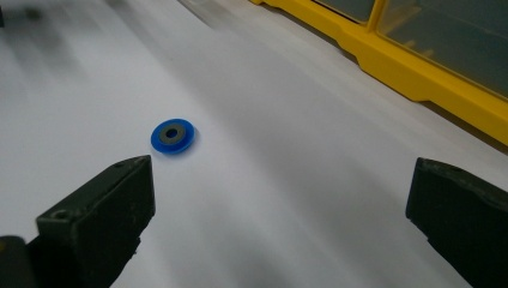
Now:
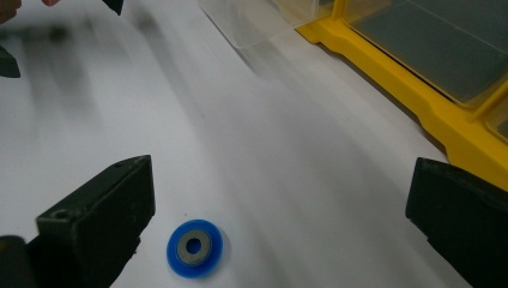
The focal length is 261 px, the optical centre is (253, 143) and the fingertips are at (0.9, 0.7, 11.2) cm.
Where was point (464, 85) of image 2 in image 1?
[361, 7]
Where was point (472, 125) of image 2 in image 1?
[369, 34]
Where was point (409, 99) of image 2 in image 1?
[327, 27]
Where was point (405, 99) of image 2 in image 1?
[325, 28]
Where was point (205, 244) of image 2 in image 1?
[180, 131]
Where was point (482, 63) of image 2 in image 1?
out of view
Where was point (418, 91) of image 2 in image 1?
[332, 19]
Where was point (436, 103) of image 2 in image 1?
[344, 24]
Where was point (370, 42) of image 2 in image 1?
out of view
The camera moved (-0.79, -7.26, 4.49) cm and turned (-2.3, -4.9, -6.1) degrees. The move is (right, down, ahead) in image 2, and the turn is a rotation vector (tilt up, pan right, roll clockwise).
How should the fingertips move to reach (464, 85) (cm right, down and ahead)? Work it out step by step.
Match in image 1: (361, 7)
Lens distortion: small
Without the rotation = (361, 7) rotated by (2.3, 4.9, 6.1) degrees = (407, 1)
Parallax in y = 1 − 85 = -84 px
Pixels from centre = 1 − 143 = -142 px
Depth = (focal length × move down − pixels from centre × move ahead) ÷ parallax = (261 × (-7.26) − (-142) × 4.49) ÷ (-84) = (-1894.86 − (-637.58)) ÷ (-84) = -1257.28 ÷ (-84) = 15.0 cm
Right of the camera ≈ 12.3 cm
Down from the camera ≈ -3.3 cm
From the fingertips = (right, down, depth) − fingertips = (12.3, -3.3, 15.0) − (0.9, 0.7, 11.2) = (11.4, -4.0, 3.8) cm
Between the fingers? no
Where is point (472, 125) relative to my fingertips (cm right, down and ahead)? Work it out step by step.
Match in image 1: (369, 34)
Lens distortion: small
Without the rotation = (369, 34) rotated by (2.3, 4.9, 6.1) degrees = (412, 31)
Parallax in y = 31 − 125 = -94 px
Pixels from centre = 31 − 143 = -112 px
Depth = (focal length × move down − pixels from centre × move ahead) ÷ parallax = (261 × (-7.26) − (-112) × 4.49) ÷ (-94) = (-1894.86 − (-502.88)) ÷ (-94) = -1391.98 ÷ (-94) = 14.8 cm
Right of the camera ≈ 12.6 cm
Down from the camera ≈ -1.1 cm
From the fingertips = (right, down, depth) − fingertips = (12.6, -1.1, 14.8) − (0.9, 0.7, 11.2) = (11.7, -1.8, 3.6) cm
Between the fingers? no
